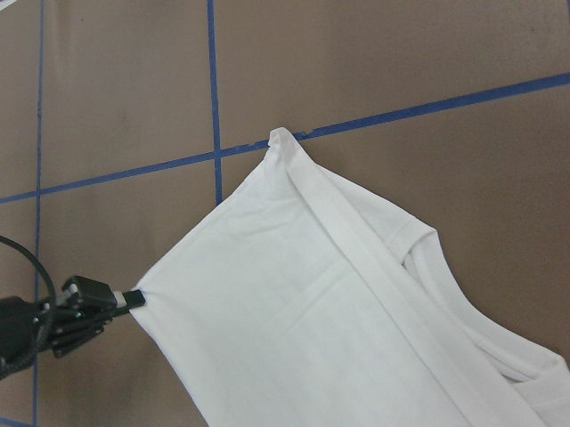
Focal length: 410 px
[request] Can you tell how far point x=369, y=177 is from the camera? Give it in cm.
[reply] 43.1 centimetres.
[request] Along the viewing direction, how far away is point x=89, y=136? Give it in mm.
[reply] 661 millimetres.
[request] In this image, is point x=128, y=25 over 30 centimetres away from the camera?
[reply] Yes.
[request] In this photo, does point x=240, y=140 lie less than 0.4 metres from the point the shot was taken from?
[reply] No.
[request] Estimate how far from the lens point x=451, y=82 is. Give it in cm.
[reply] 40.0 centimetres.
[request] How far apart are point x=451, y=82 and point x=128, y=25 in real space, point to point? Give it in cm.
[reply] 49.8 centimetres.
